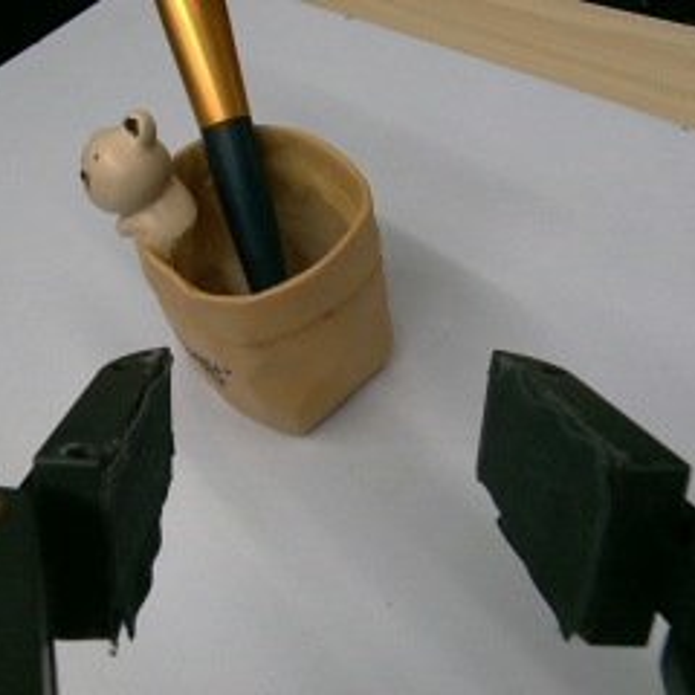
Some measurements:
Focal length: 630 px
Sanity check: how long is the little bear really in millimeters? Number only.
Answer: 40
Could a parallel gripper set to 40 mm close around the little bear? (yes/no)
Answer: yes
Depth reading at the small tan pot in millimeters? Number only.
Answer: 180
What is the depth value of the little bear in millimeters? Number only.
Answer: 176
